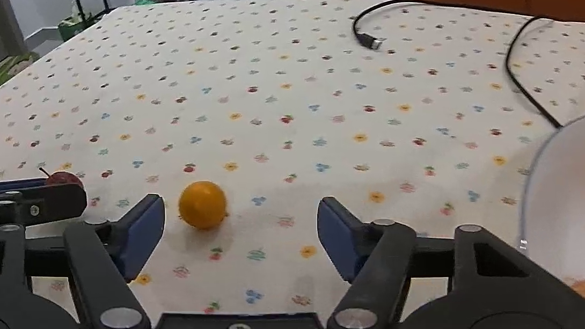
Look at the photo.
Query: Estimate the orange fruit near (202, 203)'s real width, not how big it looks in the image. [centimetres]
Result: 2.5
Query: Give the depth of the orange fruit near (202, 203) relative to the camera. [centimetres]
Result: 19.2
